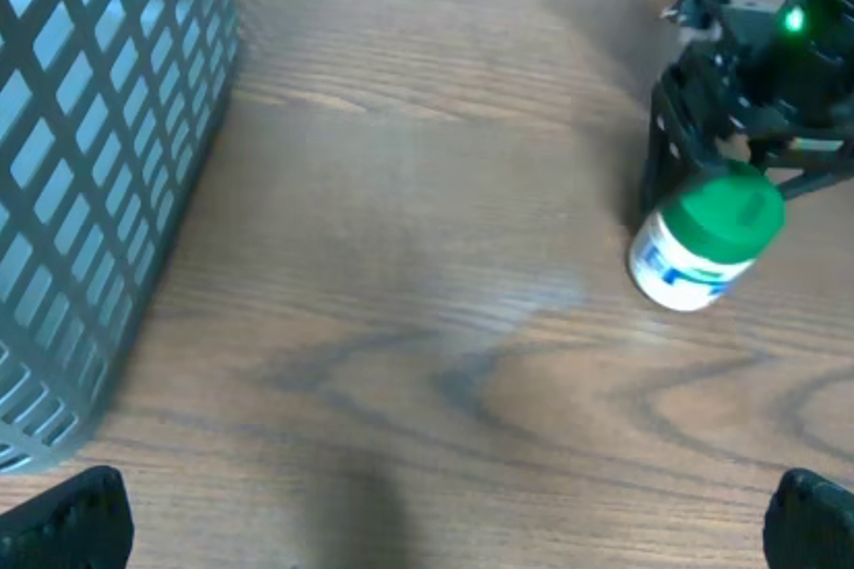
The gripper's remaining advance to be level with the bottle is 27.0 cm.
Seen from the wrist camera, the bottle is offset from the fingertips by 14.3 cm to the right.
